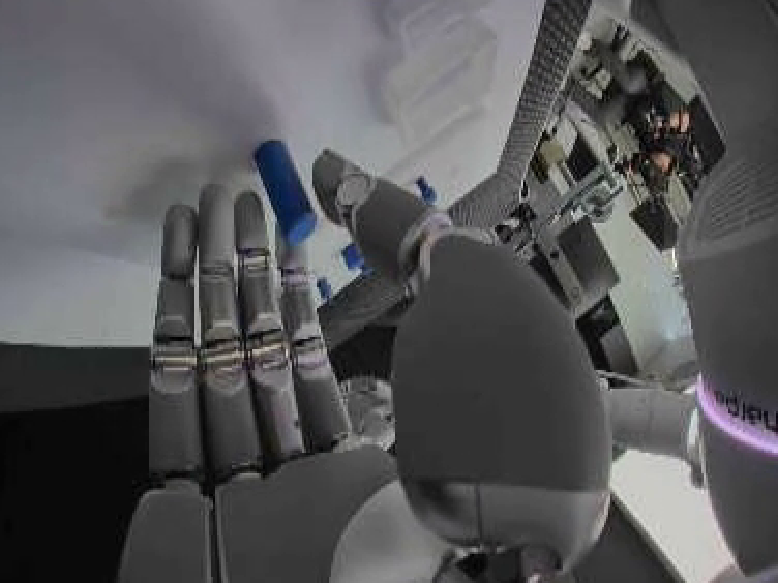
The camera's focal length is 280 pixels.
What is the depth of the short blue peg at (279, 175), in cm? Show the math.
Real size ≈ 4.3 cm
Edge pixels: (267, 141), (303, 239)
Apparent size = √((303 − 267)² + (239 − 141)²) = 104 px
Distance = focal length × real size ÷ apparent size = 280 × 4.3 ÷ 104 = 11.6 cm
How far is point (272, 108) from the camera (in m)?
0.113
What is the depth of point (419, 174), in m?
0.226
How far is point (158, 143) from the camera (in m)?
0.089
